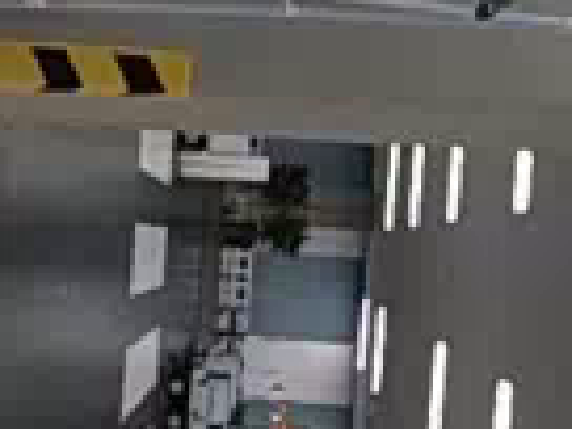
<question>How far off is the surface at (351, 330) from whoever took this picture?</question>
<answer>roughly 10.33 m</answer>
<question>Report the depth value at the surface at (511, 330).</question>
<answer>roughly 6.38 m</answer>
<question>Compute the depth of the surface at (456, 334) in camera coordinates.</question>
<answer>roughly 8.07 m</answer>
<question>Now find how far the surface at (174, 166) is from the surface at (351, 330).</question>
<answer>roughly 3.08 m</answer>
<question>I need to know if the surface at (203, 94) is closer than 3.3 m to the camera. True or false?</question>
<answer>true</answer>
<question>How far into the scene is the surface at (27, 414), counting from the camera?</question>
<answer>roughly 3.83 m</answer>
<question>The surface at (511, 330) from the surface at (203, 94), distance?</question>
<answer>roughly 4.78 m</answer>
